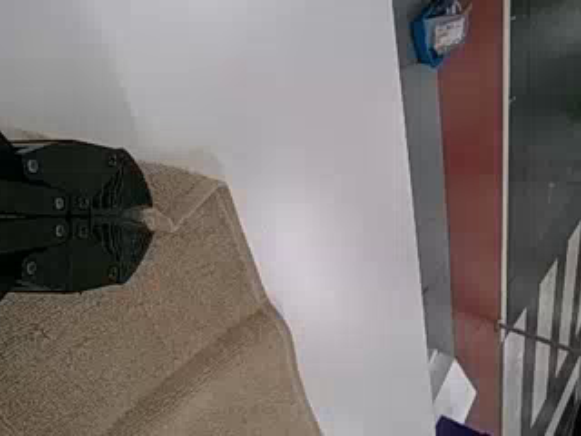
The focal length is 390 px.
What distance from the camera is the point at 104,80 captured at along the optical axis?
209 millimetres

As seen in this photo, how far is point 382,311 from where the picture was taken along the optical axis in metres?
0.437

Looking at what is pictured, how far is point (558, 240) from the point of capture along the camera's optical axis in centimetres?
424.3

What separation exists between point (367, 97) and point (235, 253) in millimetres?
186

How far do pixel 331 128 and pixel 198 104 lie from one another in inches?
4.86

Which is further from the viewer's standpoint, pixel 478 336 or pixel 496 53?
pixel 478 336

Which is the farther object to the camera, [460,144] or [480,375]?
[480,375]

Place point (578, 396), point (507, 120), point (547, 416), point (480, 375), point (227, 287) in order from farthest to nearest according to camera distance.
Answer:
point (578, 396) → point (547, 416) → point (480, 375) → point (507, 120) → point (227, 287)

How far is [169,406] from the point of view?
0.844 feet

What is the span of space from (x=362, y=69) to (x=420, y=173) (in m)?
1.814

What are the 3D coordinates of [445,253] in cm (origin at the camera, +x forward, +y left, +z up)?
(240.7, -94.5, -21.6)

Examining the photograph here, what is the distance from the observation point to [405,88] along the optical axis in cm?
182.1

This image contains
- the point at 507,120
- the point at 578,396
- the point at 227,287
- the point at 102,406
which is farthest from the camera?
the point at 578,396

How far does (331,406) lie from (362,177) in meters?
0.241

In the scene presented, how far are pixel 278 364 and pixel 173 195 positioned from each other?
0.539 feet

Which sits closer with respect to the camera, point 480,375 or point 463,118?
point 463,118

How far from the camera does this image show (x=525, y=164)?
3166 mm

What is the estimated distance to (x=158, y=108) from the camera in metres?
0.232

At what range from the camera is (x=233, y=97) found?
264 mm

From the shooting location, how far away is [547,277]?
4.188 metres

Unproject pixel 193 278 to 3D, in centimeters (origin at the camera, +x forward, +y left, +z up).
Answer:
(26.1, 6.5, -4.1)

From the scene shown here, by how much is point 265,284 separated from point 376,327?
17.7 cm

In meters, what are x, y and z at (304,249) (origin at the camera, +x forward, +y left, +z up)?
(0.339, -0.012, -0.027)
